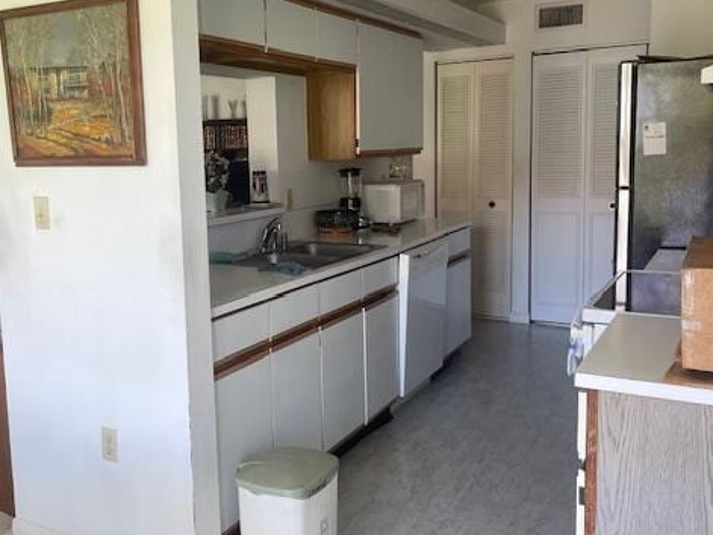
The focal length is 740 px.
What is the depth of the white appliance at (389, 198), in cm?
460.2
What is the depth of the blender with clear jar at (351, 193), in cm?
459.8
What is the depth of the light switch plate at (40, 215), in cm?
249.8
